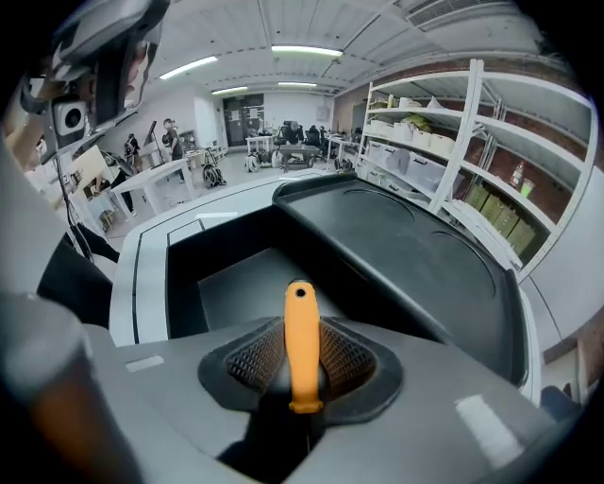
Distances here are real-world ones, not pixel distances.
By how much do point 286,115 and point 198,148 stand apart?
3582mm

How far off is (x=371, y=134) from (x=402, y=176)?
3.857 feet

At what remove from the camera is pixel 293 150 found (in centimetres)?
197.2

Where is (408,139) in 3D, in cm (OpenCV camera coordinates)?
(135.7, -134.8, 131.1)

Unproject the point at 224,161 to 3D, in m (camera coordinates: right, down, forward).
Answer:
(-2.514, -2.755, 3.934)

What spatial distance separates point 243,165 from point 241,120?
3362mm

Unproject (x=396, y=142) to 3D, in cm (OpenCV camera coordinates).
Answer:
(134.4, -145.3, 152.7)

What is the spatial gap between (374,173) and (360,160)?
0.810 meters

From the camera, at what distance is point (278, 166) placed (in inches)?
129.83

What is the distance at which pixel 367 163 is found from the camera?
2.296m

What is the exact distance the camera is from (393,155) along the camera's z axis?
141.3cm

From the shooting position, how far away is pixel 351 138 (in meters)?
3.304

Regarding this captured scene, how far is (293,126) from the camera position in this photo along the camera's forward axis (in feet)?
10.125

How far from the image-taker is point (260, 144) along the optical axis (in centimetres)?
392.2

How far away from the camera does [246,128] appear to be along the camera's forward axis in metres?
4.776

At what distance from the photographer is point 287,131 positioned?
3.330 metres
